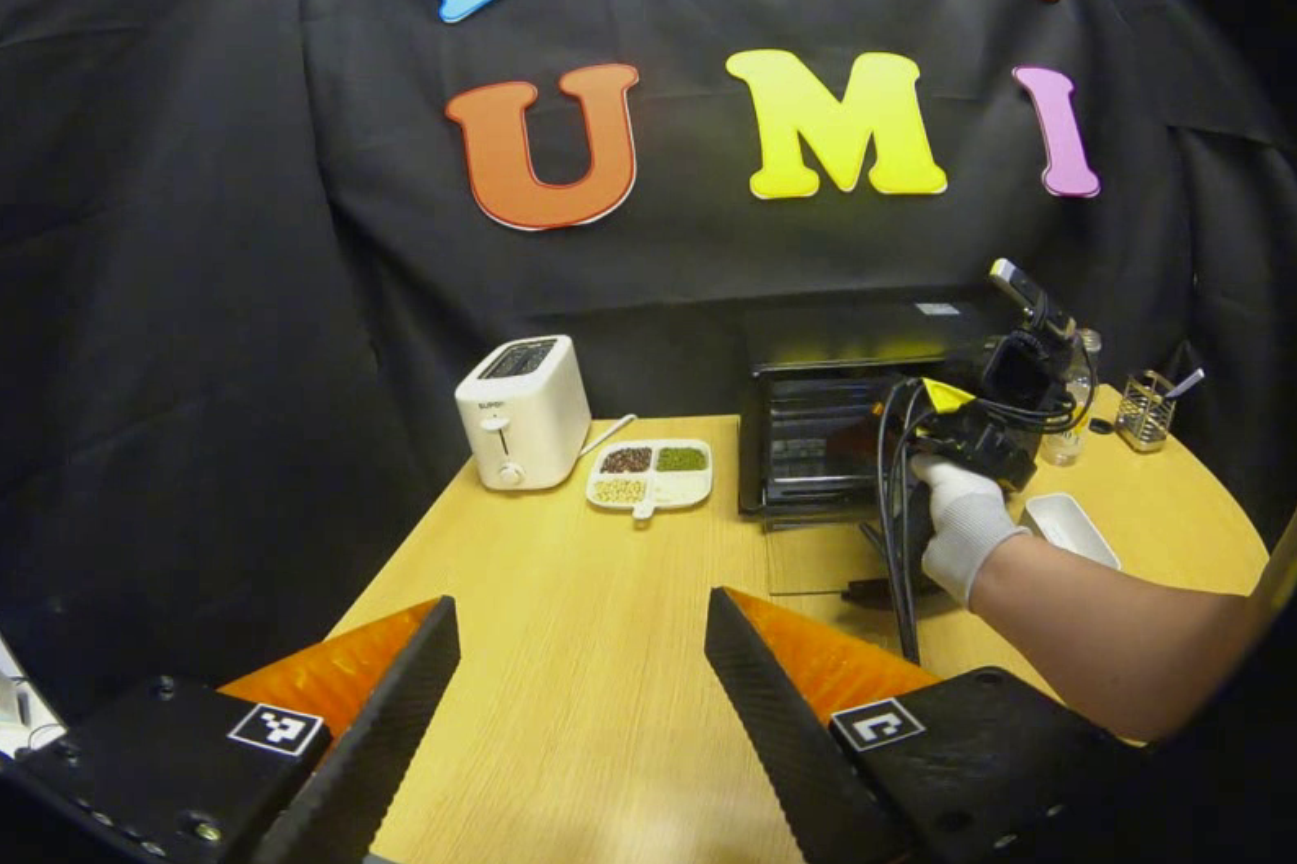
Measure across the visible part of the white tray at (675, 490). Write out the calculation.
Physical size ≈ 14.8 cm
Opposite edges: (587, 479), (711, 479)
Size in the image = 711 - 587 = 124 px
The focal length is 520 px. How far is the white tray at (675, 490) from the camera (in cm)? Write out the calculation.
Depth = focal length × physical size / size in the image = 520 × 14.8 / 124 = 62.1 cm
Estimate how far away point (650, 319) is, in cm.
79.2
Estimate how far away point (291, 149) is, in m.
0.656
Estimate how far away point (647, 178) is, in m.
0.723
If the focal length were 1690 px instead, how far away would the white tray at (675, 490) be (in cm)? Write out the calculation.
Depth = focal length × physical size / size in the image = 1690 × 14.8 / 124 = 201.7 cm
